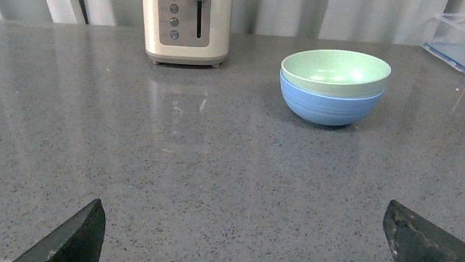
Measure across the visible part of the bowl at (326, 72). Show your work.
Real span: about 12.7 cm
Opposite edges: (283, 73), (389, 73)
Span in the image = 389 - 283 = 106 px
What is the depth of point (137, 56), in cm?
65.5
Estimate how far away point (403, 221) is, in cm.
9.2
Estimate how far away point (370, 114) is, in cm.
47.3
